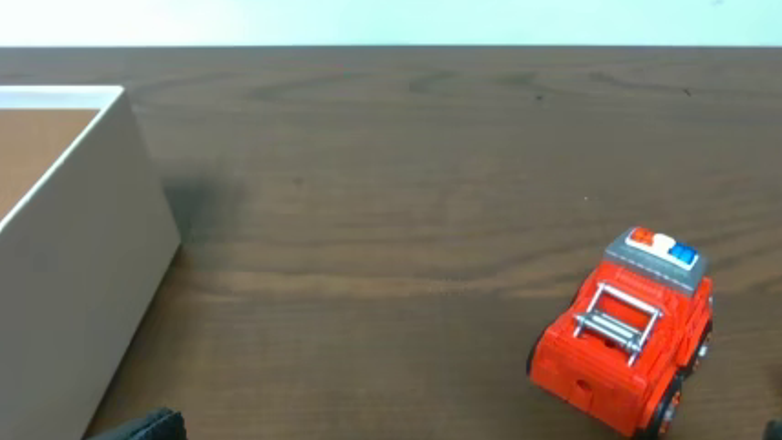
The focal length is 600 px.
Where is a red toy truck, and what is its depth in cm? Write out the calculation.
Location: (620, 349)
Endpoints: (587, 411), (683, 245)
Apparent span = sqrt((683 - 587)**2 + (411 - 245)**2) = 192 px
True span ~ 8.2 cm
Distance from the camera = focal length * true span / apparent span = 600 * 8.2 / 192 = 25.6 cm
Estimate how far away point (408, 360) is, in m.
0.293
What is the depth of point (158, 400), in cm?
27.4
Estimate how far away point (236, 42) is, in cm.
57.2
